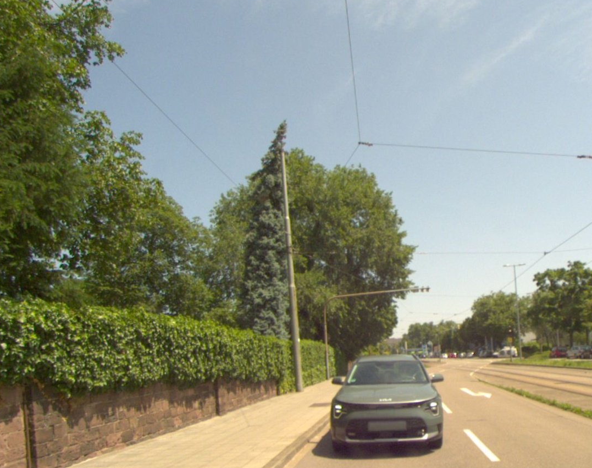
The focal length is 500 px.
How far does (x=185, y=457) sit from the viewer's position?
8295 mm

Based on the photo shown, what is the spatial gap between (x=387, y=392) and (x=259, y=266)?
20.5 m

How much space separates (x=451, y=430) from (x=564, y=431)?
2203mm

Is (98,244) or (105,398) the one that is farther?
(98,244)

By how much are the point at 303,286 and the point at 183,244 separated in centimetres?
768

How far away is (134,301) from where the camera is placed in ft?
96.9

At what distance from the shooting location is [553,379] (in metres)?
19.9

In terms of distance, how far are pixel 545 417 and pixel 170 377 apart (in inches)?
326

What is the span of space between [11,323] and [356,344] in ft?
114

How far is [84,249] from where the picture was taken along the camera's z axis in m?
12.5

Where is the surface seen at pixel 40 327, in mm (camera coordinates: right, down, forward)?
(-3265, 1305, 7361)

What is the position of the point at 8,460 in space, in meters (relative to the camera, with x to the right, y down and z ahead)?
(-3.53, 2.86, 6.66)

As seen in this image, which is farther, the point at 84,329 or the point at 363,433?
the point at 84,329

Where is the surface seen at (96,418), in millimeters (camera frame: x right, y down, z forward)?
(-3177, 3027, 8525)

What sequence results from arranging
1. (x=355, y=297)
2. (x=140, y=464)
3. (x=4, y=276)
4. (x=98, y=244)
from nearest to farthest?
(x=4, y=276) < (x=140, y=464) < (x=98, y=244) < (x=355, y=297)

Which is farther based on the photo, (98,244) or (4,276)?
(98,244)

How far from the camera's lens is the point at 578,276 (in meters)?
61.0

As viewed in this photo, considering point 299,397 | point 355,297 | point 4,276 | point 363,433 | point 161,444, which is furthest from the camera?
point 355,297

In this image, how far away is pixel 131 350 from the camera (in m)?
9.41

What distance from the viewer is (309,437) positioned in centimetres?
948

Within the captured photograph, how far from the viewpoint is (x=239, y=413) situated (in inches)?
584

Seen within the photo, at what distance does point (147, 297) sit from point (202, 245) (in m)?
5.36

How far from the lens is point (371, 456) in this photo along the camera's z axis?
755cm
